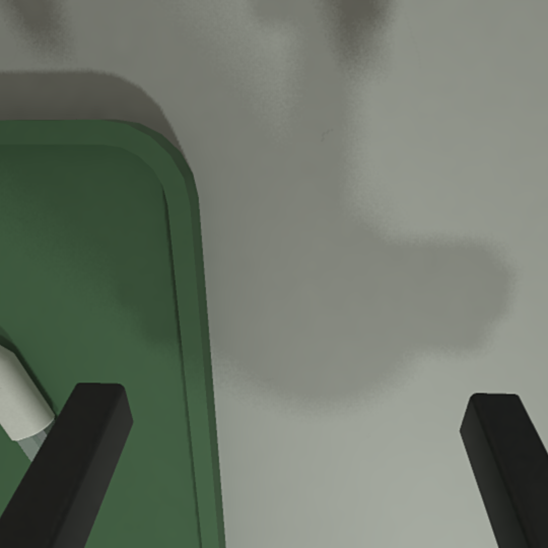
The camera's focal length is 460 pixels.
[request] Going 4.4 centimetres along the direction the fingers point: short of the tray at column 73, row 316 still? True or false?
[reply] true
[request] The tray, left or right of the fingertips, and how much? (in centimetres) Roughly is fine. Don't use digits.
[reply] eight centimetres left
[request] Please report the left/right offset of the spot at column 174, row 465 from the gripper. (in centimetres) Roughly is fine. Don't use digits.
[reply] five centimetres left
